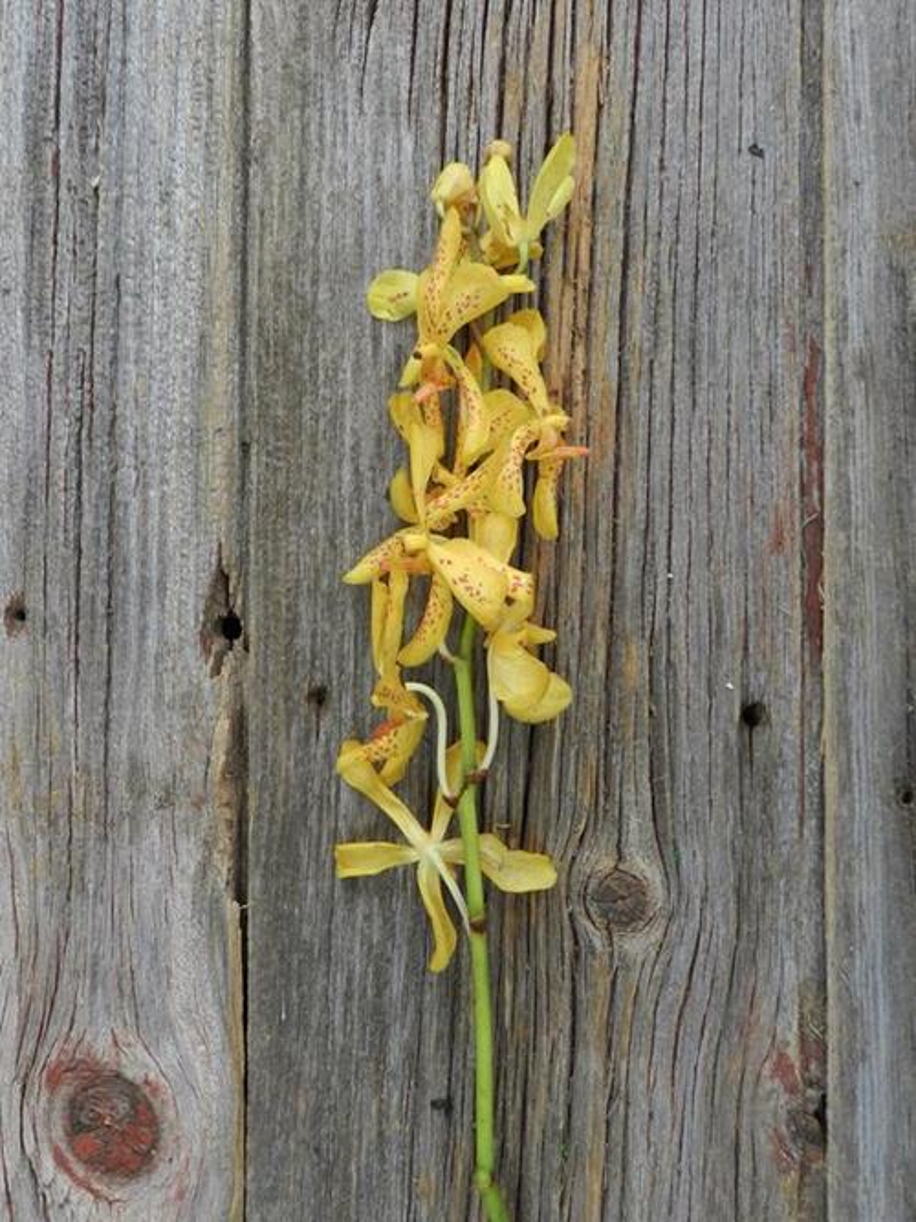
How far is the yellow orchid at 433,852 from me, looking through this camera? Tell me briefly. 57.6 centimeters, roughly.
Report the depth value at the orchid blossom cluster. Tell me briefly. Maybe 58.3 centimeters.
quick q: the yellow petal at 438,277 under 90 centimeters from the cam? Yes.
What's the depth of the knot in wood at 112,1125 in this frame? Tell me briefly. It's 59.9 centimeters away.
